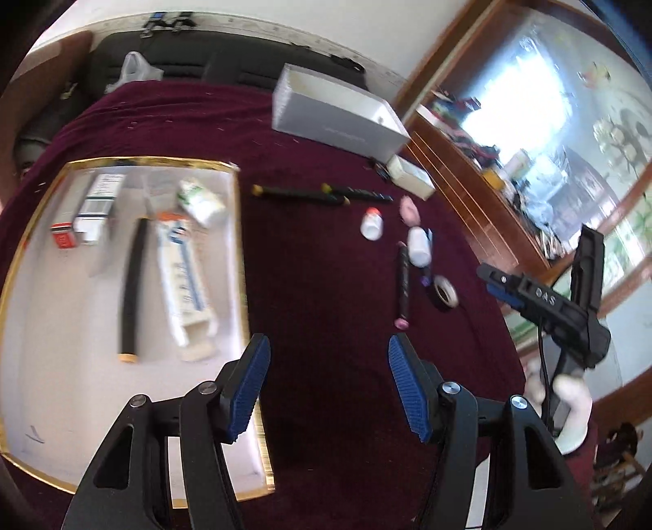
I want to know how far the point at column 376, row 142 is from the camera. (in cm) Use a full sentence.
The point at column 376, row 142 sits 48.4 centimeters from the camera.
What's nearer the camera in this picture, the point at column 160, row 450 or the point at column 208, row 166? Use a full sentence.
In this photo, of the point at column 160, row 450 and the point at column 208, row 166, the one closer to the camera is the point at column 160, row 450.
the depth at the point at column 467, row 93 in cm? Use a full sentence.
From the lens, the point at column 467, row 93 is about 106.7 centimeters away.
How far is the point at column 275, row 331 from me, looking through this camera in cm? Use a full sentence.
Looking through the camera, the point at column 275, row 331 is about 21.7 centimeters away.
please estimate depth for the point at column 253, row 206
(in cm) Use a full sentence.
From the viewpoint of this photo, the point at column 253, row 206 is 29.1 centimeters away.
